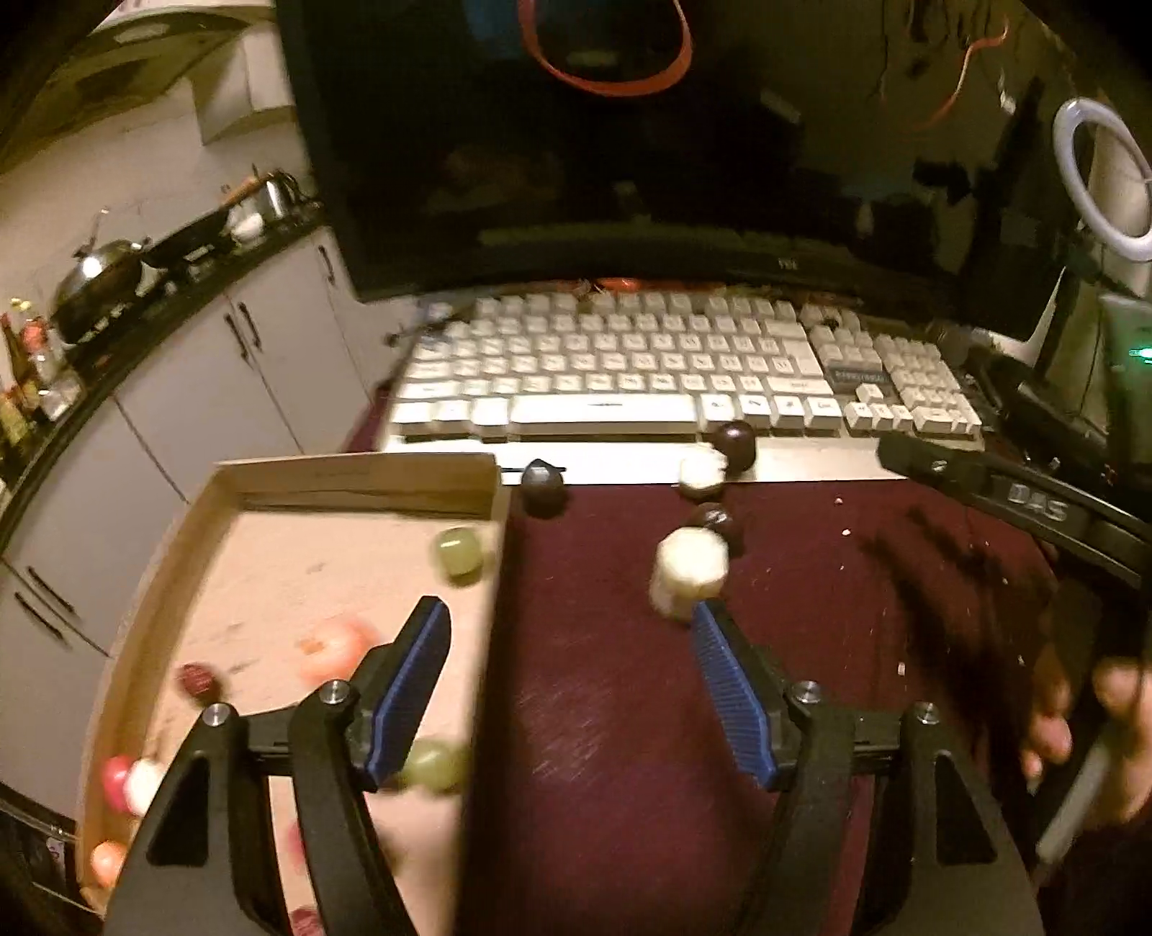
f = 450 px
If the two vertical halves of the frame changed places, would the part of the shallow cardboard tray at (x=361, y=479) be found to the left of the centre line?
[A] yes
[B] no

[B] no

Copying the photo's arrangement of the dark monitor and the orange-red apple onto a shelf, which side would the orange-red apple occupy, left or right?
[A] left
[B] right

[A] left

Setting something down next to the white banana chunk but not between the orange-red apple and the white banana chunk, which side of the white banana chunk should it go, left or right?
[A] right
[B] left

[A] right

Picture a shutter sliding down over the image from the top. Which gets covered first: the dark monitor or the green grape at (x=459, y=553)?
[A] the dark monitor
[B] the green grape

[A] the dark monitor

Would swinging the camera left bring the shallow cardboard tray at (x=361, y=479) closer to the middle of the image?
[A] yes
[B] no

[A] yes

If a robot sorting these two by position mixed up its rule and ordered them right-to-left instead of left-to-right, which comes first, the green grape at (x=459, y=553) or the dark monitor?
[A] the dark monitor
[B] the green grape

[A] the dark monitor

